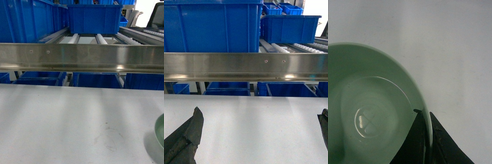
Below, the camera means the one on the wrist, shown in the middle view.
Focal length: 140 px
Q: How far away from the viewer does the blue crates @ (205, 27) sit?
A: 43.3 cm
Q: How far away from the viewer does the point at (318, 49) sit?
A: 86.0 cm
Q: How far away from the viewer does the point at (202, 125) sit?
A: 10.0 cm
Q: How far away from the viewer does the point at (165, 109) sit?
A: 50.1 cm
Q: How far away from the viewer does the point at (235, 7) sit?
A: 40.5 cm
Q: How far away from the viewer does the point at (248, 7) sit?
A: 40.2 cm
